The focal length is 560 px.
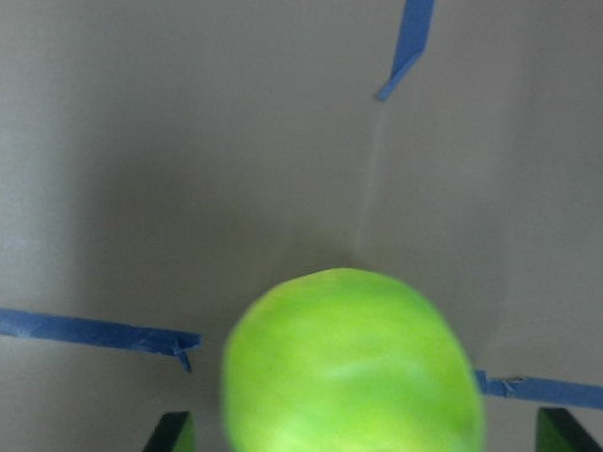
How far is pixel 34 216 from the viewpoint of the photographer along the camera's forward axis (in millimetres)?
199

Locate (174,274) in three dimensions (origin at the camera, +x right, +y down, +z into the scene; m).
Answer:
(-0.046, 0.018, 0.204)

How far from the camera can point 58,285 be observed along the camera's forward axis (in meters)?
0.20

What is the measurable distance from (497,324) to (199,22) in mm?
152

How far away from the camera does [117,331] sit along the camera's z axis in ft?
0.68

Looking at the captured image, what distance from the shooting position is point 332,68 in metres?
0.19

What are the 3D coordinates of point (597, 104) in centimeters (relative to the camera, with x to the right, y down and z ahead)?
(10.4, -4.3, 19.4)

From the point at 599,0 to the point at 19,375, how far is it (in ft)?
0.81

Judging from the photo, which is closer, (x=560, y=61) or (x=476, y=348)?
(x=560, y=61)

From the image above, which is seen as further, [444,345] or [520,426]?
[520,426]

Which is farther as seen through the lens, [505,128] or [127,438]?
[127,438]

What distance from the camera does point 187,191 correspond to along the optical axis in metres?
0.20

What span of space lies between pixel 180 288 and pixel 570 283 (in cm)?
14.5

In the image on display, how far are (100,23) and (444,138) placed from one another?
122mm

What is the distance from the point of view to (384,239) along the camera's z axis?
20.3 cm

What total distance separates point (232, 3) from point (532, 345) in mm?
165

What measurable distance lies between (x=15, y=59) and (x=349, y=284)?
0.13m

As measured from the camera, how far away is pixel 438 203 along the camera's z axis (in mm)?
200

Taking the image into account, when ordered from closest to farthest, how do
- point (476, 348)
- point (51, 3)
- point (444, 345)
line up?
1. point (444, 345)
2. point (51, 3)
3. point (476, 348)

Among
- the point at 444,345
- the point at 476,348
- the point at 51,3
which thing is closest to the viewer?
the point at 444,345

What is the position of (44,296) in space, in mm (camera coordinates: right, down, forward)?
(-93, 25, 205)

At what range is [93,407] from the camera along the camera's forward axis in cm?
21.5

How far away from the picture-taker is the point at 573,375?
0.22m
